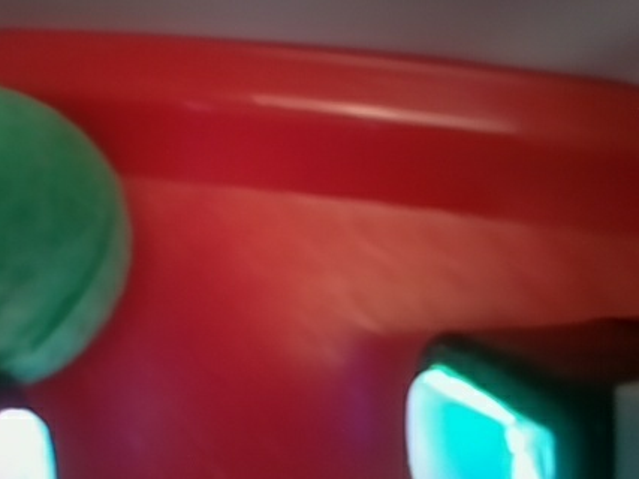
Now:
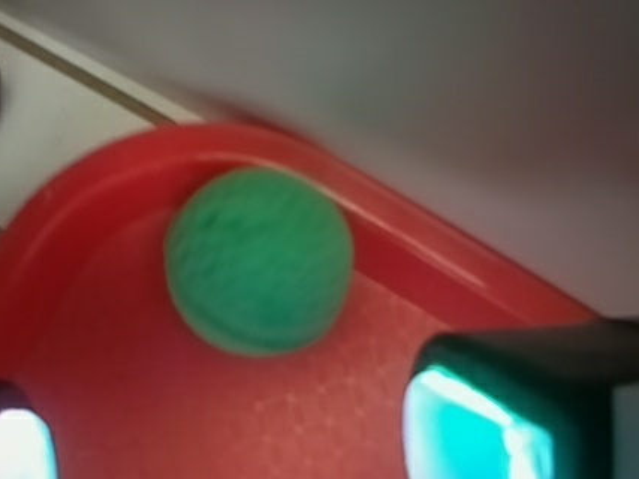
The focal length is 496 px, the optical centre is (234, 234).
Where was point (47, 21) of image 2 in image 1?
out of view
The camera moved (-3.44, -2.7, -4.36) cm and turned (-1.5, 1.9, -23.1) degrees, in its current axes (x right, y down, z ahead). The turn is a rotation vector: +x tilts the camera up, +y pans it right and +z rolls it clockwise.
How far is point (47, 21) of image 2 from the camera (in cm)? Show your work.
In image 1: out of view, so can't triangulate
Depth by eye ≈ 13.5 cm
